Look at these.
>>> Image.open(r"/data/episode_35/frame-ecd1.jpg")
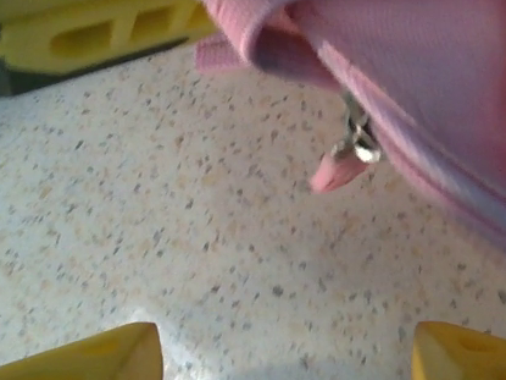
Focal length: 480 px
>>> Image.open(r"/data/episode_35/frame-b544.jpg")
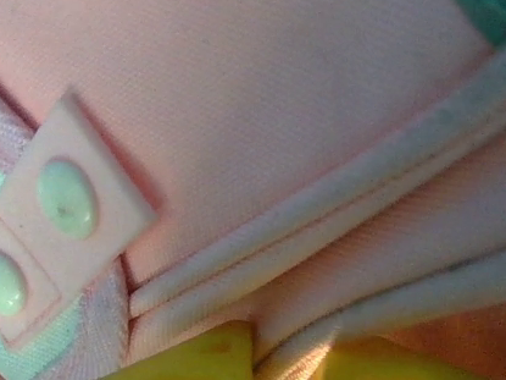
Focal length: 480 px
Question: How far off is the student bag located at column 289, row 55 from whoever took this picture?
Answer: The depth is 7.1 cm.

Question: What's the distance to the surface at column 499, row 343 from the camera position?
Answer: Roughly 7.4 cm from the viewpoint.

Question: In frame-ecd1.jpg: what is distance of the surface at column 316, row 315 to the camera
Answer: That's 15.8 cm.

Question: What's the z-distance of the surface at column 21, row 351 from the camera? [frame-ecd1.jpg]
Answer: 19.6 cm from the camera.

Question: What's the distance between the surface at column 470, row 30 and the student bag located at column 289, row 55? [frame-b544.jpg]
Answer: 2.5 cm or so.

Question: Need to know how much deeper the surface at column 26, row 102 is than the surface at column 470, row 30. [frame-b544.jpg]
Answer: Estimated 3.8 cm.

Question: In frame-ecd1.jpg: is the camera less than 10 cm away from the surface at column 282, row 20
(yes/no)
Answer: yes

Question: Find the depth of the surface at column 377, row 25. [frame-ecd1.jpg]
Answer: About 6.9 cm.

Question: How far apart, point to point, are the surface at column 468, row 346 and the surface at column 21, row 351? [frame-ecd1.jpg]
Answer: Roughly 17.7 cm.

